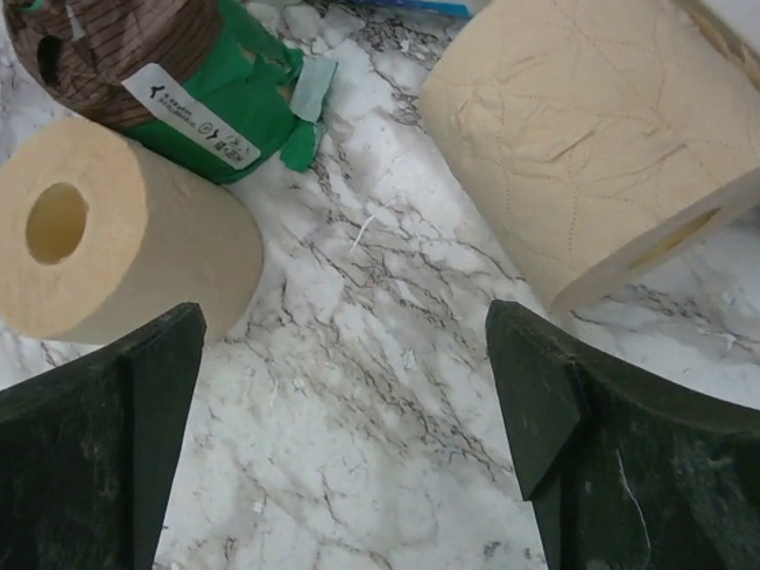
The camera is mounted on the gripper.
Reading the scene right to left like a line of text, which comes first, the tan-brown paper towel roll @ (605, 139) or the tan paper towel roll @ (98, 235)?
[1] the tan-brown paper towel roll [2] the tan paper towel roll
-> 1
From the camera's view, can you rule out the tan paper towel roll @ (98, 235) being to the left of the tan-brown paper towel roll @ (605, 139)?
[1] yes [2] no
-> 2
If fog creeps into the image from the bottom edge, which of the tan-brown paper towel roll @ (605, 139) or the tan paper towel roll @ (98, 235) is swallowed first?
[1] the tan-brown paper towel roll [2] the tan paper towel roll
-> 2
